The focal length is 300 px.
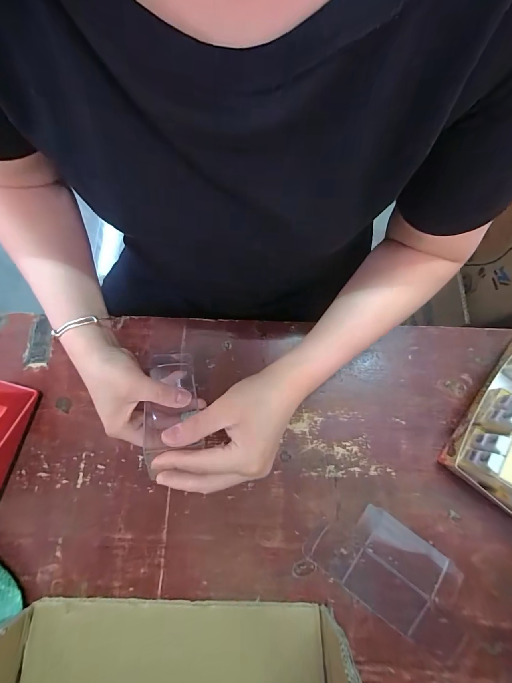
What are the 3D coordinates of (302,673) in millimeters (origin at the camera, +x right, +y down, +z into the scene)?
(50, 359, 323)

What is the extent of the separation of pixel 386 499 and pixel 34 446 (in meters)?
0.444

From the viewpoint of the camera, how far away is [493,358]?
1.278 ft

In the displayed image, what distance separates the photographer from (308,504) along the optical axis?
360 mm

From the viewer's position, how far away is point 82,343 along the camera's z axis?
0.923 ft

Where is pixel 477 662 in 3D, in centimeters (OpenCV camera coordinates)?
(23.2, 33.7, 31.4)

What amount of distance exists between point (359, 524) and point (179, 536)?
8.43 inches

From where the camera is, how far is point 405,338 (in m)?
0.397

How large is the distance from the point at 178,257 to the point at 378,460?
1.181ft

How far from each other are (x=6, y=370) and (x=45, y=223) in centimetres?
21.6

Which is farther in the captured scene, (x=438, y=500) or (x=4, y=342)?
(x=4, y=342)

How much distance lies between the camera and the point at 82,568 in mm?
353

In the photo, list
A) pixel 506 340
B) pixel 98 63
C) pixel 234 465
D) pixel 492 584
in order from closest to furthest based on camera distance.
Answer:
pixel 98 63 → pixel 234 465 → pixel 492 584 → pixel 506 340

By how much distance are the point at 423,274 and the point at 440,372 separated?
0.159m

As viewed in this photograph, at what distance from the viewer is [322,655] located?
0.320m

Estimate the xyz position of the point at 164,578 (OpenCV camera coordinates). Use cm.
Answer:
(-10.6, 27.6, 34.8)

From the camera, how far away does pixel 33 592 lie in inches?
13.67

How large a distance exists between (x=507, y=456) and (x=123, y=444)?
0.422 metres

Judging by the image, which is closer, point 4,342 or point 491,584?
point 491,584

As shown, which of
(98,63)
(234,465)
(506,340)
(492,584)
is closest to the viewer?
(98,63)

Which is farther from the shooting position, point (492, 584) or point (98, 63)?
point (492, 584)

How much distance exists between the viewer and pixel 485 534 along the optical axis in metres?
0.337

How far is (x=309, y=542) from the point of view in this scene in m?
0.350
